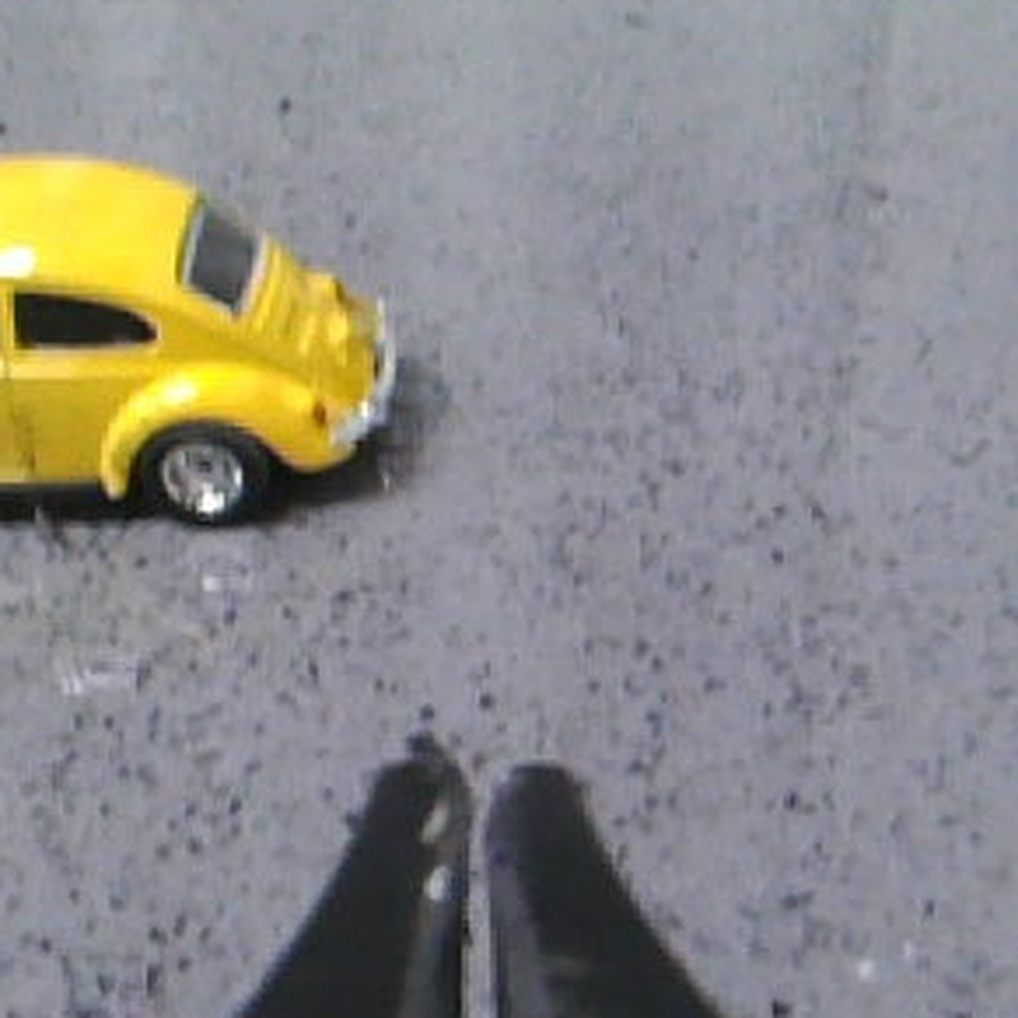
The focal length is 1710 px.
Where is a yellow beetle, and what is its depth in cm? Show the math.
Position in the image: (47, 320)
Edges: (1, 158), (4, 484)
Size in the image = √((4 − 1)² + (484 − 158)²) = 326 px
Physical size ≈ 4.8 cm
Depth = focal length × physical size / size in the image = 1710 × 4.8 / 326 = 25.2 cm
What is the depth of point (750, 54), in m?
0.392
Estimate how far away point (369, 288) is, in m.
0.303
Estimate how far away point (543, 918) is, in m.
0.091
